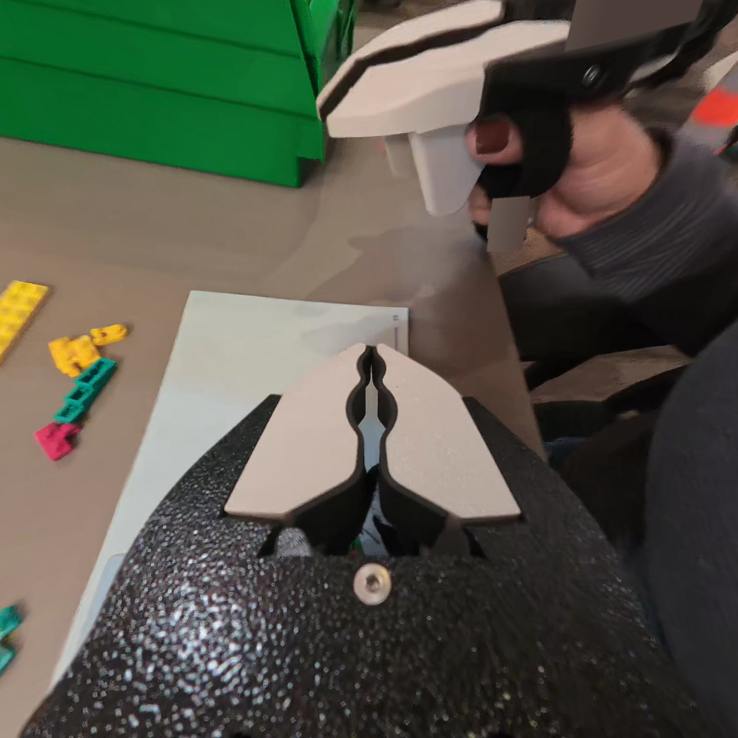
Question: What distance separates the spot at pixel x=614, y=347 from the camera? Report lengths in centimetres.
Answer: 23.9 cm.

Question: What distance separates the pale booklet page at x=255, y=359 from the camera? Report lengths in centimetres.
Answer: 16.8 cm.

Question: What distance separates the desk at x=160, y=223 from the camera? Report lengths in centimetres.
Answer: 19.5 cm.

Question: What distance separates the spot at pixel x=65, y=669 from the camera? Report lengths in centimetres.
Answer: 11.3 cm.

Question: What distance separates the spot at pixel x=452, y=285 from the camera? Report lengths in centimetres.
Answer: 20.4 cm.

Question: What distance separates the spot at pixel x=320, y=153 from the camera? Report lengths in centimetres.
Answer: 19.0 cm.

